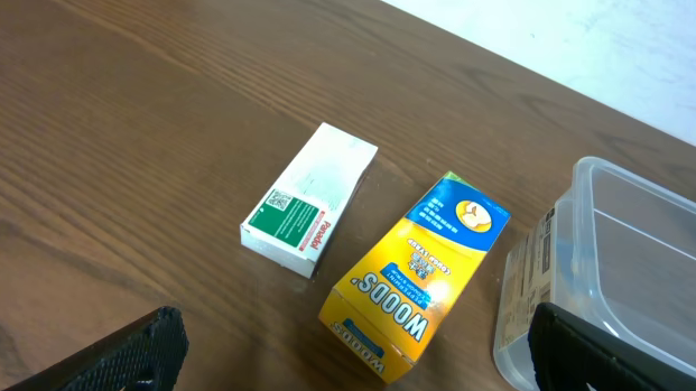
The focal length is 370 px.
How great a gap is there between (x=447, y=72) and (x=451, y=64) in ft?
0.08

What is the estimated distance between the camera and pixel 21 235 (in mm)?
209

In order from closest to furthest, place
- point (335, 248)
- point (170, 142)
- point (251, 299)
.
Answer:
1. point (251, 299)
2. point (335, 248)
3. point (170, 142)

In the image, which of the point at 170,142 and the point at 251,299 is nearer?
the point at 251,299

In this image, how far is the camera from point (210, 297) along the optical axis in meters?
0.21

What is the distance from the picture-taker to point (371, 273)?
0.20 m

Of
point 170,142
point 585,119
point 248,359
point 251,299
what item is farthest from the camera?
point 585,119

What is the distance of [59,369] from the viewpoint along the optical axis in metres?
0.06

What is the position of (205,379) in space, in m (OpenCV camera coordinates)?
(-0.074, 0.096, 0.188)

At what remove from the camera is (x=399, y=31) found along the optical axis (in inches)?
19.76

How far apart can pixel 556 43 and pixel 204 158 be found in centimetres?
49.4

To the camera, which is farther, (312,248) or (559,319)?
(312,248)

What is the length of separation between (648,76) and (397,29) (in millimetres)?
346

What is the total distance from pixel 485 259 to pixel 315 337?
0.15 meters

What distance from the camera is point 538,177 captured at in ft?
1.22

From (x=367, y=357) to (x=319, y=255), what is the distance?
65mm

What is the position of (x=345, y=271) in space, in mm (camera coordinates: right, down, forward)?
(-2, 52, 248)

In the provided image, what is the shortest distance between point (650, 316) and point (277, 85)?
0.36 meters

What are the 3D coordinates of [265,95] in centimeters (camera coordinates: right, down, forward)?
(-7.8, -9.4, 34.4)

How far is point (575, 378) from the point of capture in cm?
7.9

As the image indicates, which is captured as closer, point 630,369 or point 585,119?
point 630,369

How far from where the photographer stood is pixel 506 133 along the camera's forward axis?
0.41m

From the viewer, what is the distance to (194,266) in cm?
22.4
